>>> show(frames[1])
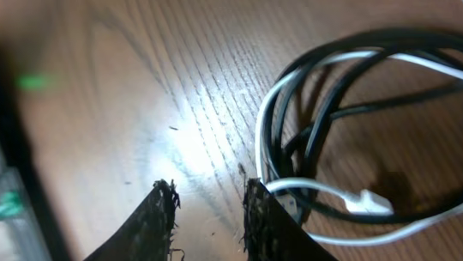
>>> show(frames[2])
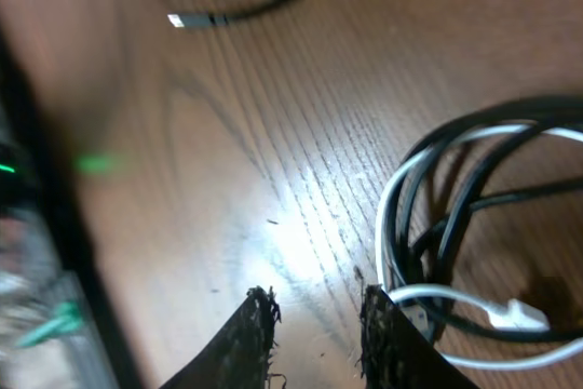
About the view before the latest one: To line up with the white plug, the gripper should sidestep right.
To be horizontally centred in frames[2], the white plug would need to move left.
